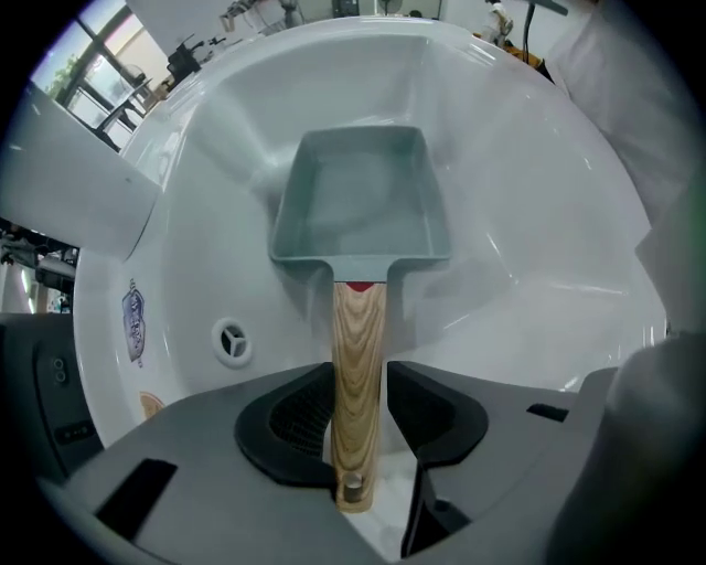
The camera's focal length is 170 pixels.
depth of the point at (475, 230):
0.149 meters.
camera depth of the rectangular grey-green pan at (359, 211):
0.154 meters.
distance from camera to the point at (399, 180):
0.155 meters.
d(the point at (330, 416), the wooden handle at (359, 365)):
0.037 meters.
